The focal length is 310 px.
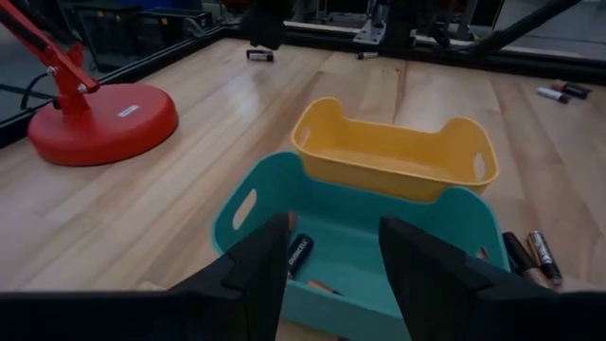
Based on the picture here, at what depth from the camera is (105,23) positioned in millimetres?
2359

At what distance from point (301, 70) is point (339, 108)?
246 mm

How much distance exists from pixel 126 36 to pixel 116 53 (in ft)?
0.713

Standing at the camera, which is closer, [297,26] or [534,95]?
[534,95]

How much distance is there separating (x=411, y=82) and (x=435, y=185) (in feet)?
1.081

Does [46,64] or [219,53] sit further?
[219,53]

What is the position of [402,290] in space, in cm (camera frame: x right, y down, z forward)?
(2.8, 3.3, 8.7)

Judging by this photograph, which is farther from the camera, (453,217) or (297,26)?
(297,26)

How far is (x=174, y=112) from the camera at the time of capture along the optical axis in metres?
0.368

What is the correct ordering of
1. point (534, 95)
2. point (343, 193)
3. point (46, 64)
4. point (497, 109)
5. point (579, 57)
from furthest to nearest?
point (579, 57) → point (534, 95) → point (497, 109) → point (46, 64) → point (343, 193)

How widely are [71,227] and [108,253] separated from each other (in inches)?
1.90

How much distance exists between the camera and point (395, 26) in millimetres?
556

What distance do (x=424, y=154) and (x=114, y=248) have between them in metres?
0.284

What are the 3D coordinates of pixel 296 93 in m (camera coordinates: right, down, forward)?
(-0.012, -0.117, 0.449)

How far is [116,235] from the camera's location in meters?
0.239

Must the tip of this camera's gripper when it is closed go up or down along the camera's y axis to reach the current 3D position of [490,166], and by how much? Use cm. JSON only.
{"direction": "up", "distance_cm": 2.5}

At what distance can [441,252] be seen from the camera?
0.075m

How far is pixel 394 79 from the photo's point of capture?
50.2 cm

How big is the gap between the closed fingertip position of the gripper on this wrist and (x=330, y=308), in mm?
62

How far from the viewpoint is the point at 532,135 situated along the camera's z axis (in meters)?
0.369

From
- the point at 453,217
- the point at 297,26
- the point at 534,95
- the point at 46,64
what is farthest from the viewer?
the point at 297,26

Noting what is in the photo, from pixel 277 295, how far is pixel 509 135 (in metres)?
0.389

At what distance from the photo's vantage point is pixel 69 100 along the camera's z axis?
1.034 ft

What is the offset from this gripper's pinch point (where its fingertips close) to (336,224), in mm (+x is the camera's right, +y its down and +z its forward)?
(15, 22, 137)

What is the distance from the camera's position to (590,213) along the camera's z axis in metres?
0.268

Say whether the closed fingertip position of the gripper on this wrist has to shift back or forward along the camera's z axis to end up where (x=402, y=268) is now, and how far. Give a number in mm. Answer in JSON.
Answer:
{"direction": "back", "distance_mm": 23}

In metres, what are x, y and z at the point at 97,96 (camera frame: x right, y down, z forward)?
(-0.249, -0.093, 0.364)
